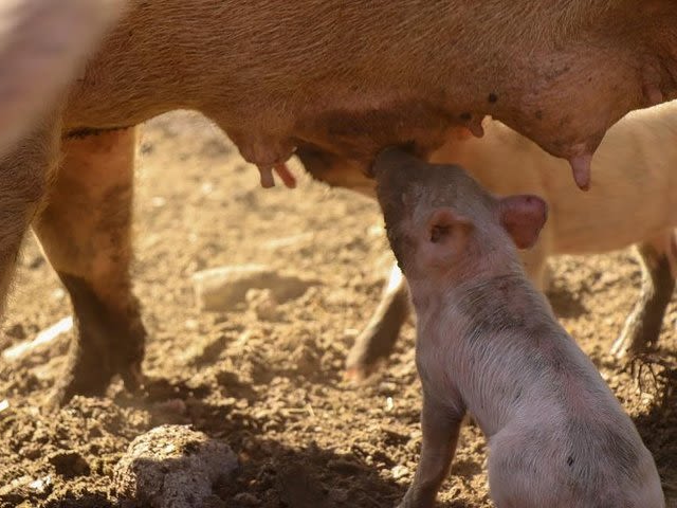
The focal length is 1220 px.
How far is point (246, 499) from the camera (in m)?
3.10
